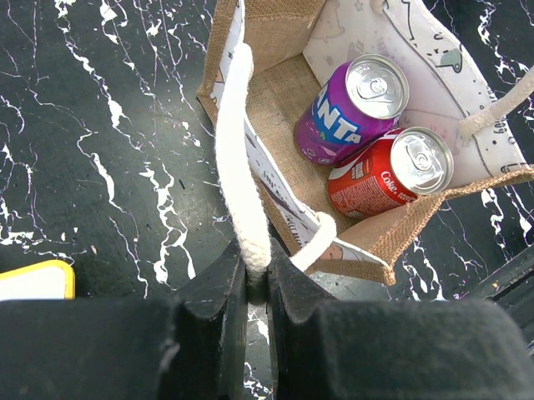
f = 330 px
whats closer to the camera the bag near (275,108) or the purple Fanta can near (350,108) the purple Fanta can
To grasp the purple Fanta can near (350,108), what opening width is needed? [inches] about 2.4 in
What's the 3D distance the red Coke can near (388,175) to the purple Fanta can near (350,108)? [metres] about 0.057 m
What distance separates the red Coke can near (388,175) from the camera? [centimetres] about 24.4 cm
